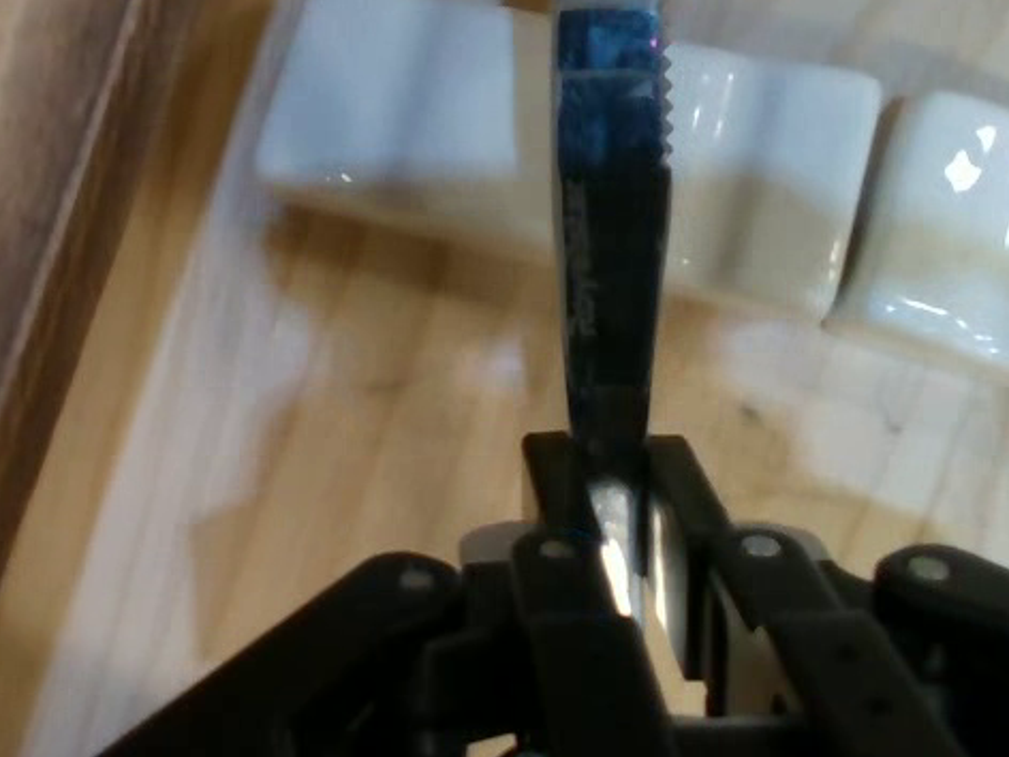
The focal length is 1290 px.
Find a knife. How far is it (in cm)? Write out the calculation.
Location: (612, 65)
Opposite edges: (556, 191), (668, 191)
Apparent span = 668 - 556 = 112 px
True span ~ 1.3 cm
Distance = focal length * true span / apparent span = 1290 * 1.3 / 112 = 15.0 cm
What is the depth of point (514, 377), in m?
0.245
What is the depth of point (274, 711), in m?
0.111
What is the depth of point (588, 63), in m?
0.156
